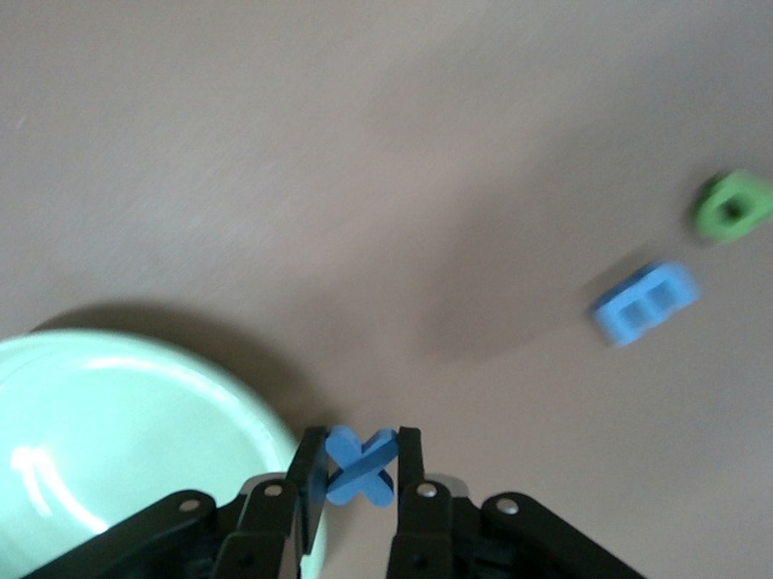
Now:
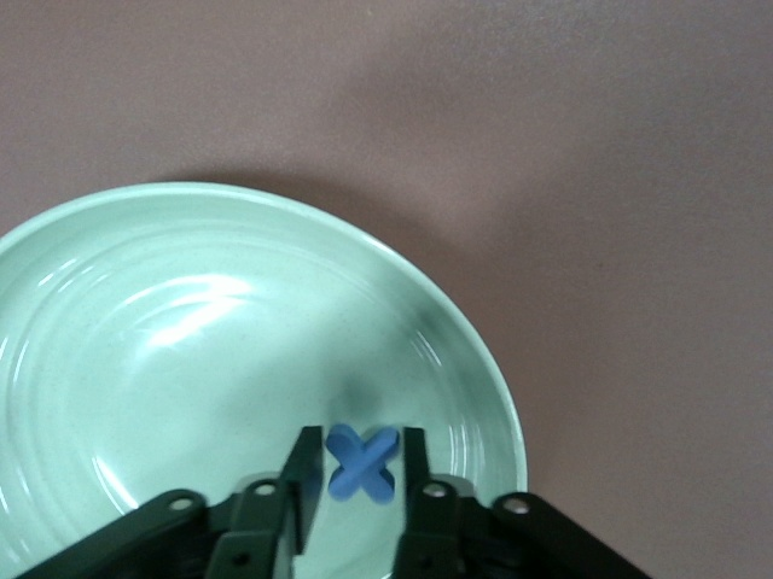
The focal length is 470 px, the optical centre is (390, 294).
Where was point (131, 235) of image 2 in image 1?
[61, 348]
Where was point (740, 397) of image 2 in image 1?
[489, 476]
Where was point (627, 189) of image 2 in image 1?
[407, 339]
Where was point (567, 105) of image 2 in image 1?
[364, 284]
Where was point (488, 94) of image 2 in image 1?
[311, 273]
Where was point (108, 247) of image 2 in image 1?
[45, 353]
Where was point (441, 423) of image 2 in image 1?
hidden
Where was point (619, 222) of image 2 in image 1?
[402, 359]
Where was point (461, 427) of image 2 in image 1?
hidden
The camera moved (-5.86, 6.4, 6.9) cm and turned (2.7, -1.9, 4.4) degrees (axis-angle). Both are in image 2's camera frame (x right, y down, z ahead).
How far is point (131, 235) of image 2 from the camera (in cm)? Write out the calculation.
Same point in image 1: (61, 348)
Lens distortion: small
Corrected for the turn = (61, 348) rotated by (-2.7, 1.9, -4.4) degrees = (87, 393)
Parallax in y = 393 - 235 = 158 px
Pixels from centre = 393 - 294 = 99 px
Depth = (focal length * move down - pixels from centre * move ahead) / parallax = (470 * 6.4 - 99 * 6.9) / 158 = (3008 - 683.1) / 158 = 2324.9 / 158 = 14.7 cm
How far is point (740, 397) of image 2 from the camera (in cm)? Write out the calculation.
Same point in image 1: (489, 476)
Lens distortion: small
Corrected for the turn = (489, 476) rotated by (-2.7, 1.9, -4.4) degrees = (522, 495)
Parallax in x = 522 - 740 = -218 px
Pixels from centre = 522 - 390 = 132 px
Depth = (focal length * move right - pixels from centre * move ahead) / parallax = (470 * (-5.86) - 132 * 6.9) / (-218) = (-2754.2 - 910.8) / (-218) = -3665 / (-218) = 16.8 cm
